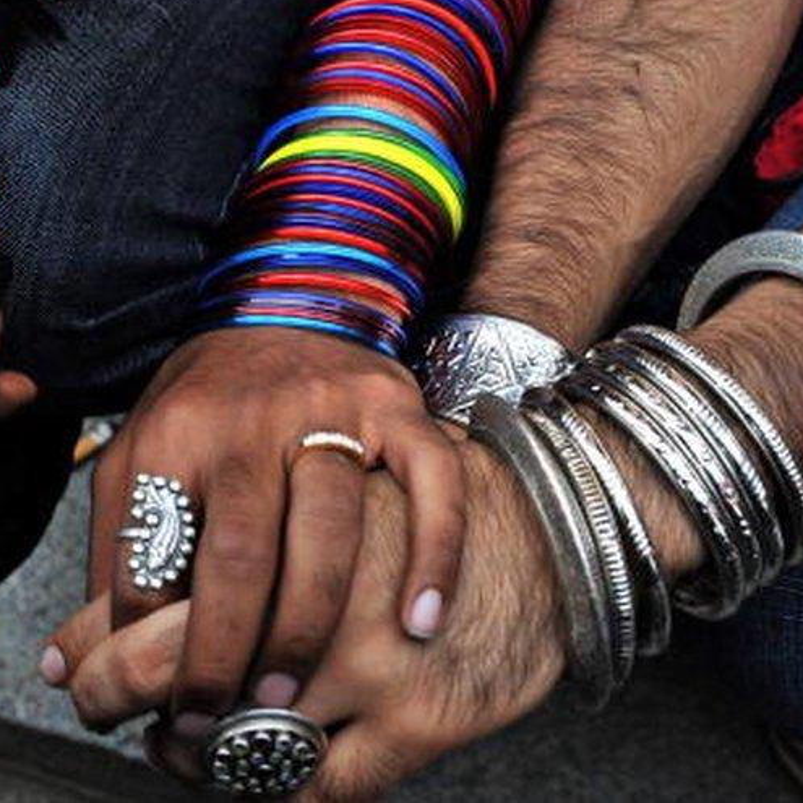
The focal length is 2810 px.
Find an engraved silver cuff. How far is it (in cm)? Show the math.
Pixel: (485, 362)
Endpoints: (416, 372), (565, 349)
Size in the image = sqrt((565 - 416)**2 + (372 - 349)**2) = 151 px
True size ~ 4.2 cm
Distance = focal length * true size / size in the image = 2810 * 4.2 / 151 = 78.2 cm
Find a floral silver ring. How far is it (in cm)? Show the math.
Pixel: (159, 531)
Endpoints: (156, 589), (161, 476)
Size in the image = sqrt((161 - 156)**2 + (589 - 476)**2) = 113 px
True size ~ 2.9 cm
Distance = focal length * true size / size in the image = 2810 * 2.9 / 113 = 72.1 cm
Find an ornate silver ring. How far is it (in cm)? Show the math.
Pixel: (265, 751)
Endpoints: (203, 763), (328, 742)
Size in the image = sqrt((328 - 203)**2 + (763 - 742)**2) = 127 px
True size ~ 3.2 cm
Distance = focal length * true size / size in the image = 2810 * 3.2 / 127 = 70.8 cm
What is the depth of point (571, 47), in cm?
84.9
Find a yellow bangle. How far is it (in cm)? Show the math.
Pixel: (383, 154)
Endpoints: (294, 138), (461, 195)
Size in the image = sqrt((461 - 294)**2 + (195 - 138)**2) = 176 px
True size ~ 4.9 cm
Distance = focal length * true size / size in the image = 2810 * 4.9 / 176 = 78.2 cm
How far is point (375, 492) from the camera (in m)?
0.712
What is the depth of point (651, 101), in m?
0.835
